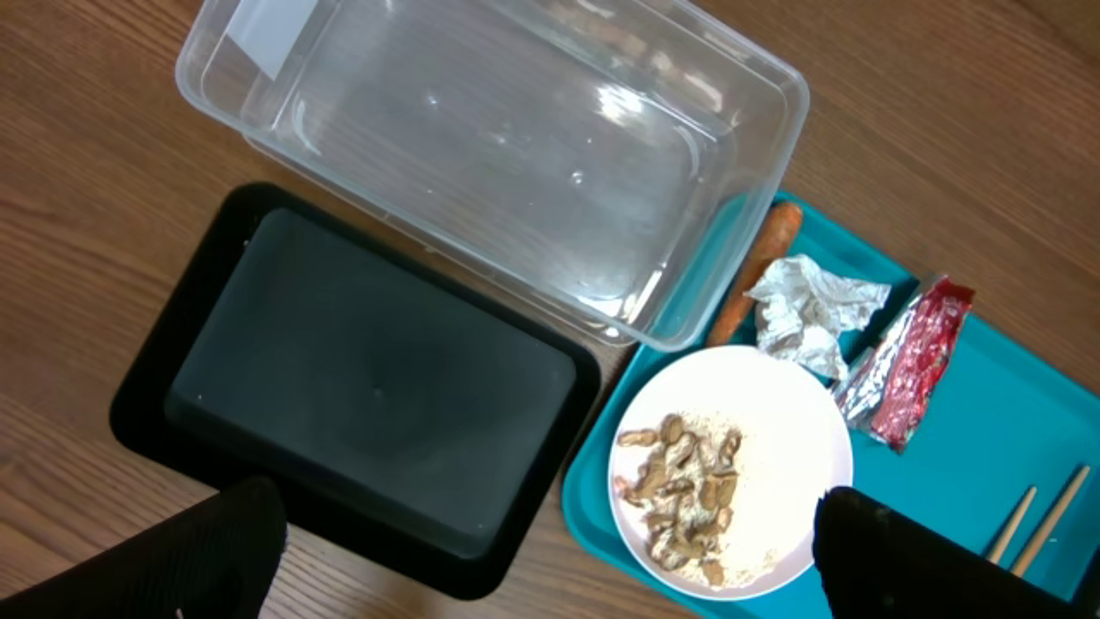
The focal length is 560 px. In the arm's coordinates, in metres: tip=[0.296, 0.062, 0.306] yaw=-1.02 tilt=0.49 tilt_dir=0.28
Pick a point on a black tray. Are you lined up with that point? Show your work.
Black tray: at (334, 375)
Where the gripper would land: (488, 364)
Gap right in the image ≈ -0.107 m
Gap up in the image ≈ -0.007 m
Image right, in the arm's axes = (cos(yaw), sin(yaw)) = (cos(-1.02), sin(-1.02)) = (0.523, -0.852)
Image up, in the arm's axes = (-sin(yaw), cos(yaw)) = (0.852, 0.523)
Move = gap right × image right + gap up × image up = -0.107 × (0.523, -0.852) + (-0.007) × (0.852, 0.523) = (-0.062, 0.088) m
Goal = tip + move = (0.296, 0.062) + (-0.062, 0.088) = (0.234, 0.150) m
Length of the move = √((-0.062)² + 0.088²) = 0.108 m
Lined up (within 0.02 m)? 0.108 ≥ 0.02, so no
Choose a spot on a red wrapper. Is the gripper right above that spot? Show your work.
Red wrapper: at (884, 394)
Where the gripper would land: (488, 364)
Gap right in the image ≈ 0.287 m
Gap up in the image ≈ -0.020 m
Image right, in the arm's axes = (cos(yaw), sin(yaw)) = (cos(-1.02), sin(-1.02)) = (0.523, -0.852)
Image up, in the arm's axes = (-sin(yaw), cos(yaw)) = (0.852, 0.523)
Move = gap right × image right + gap up × image up = 0.287 × (0.523, -0.852) + (-0.020) × (0.852, 0.523) = (0.133, -0.255) m
Goal = tip + move = (0.296, 0.062) + (0.133, -0.255) = (0.429, -0.193) m
Length of the move = √(0.133² + (-0.255)²) = 0.288 m
Lined up (within 0.02 m)? 0.288 ≥ 0.02, so no
